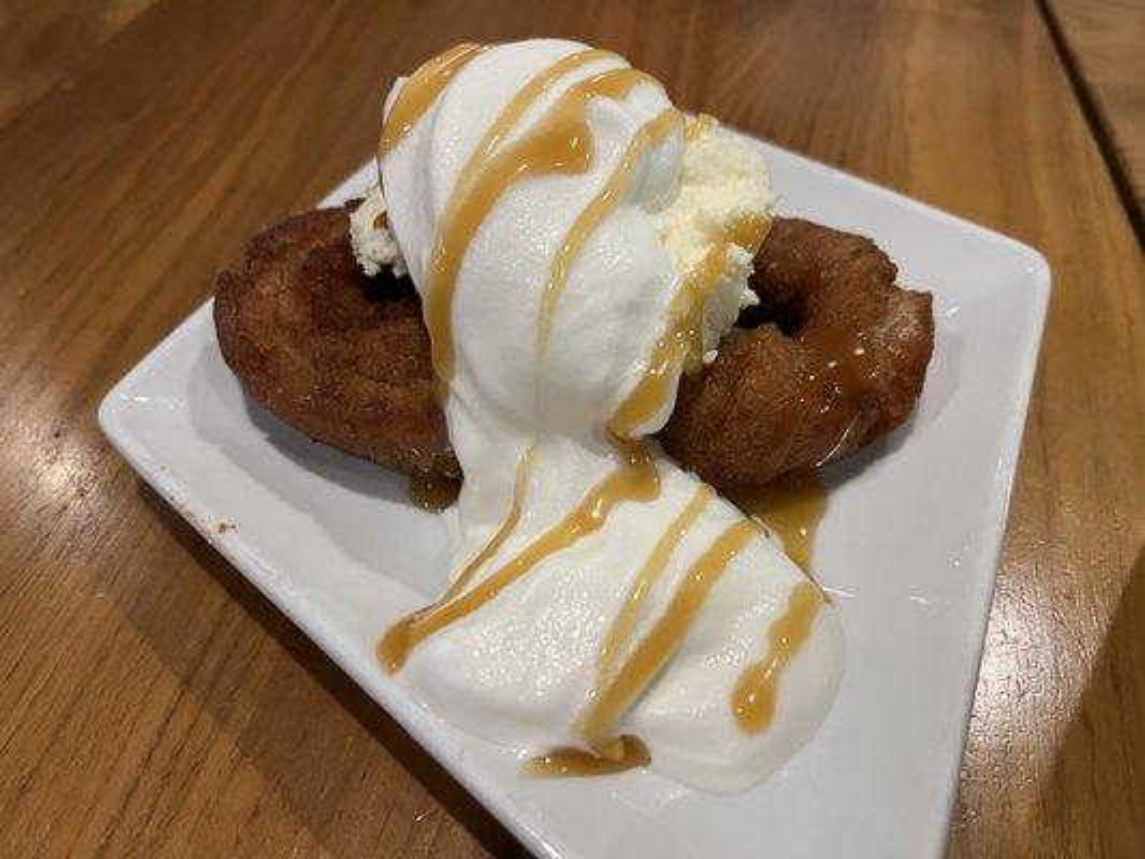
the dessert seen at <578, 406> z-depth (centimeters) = 31.0
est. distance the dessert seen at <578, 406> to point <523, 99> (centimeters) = 6.6
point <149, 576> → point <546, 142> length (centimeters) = 13.6
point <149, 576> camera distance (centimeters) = 34.7
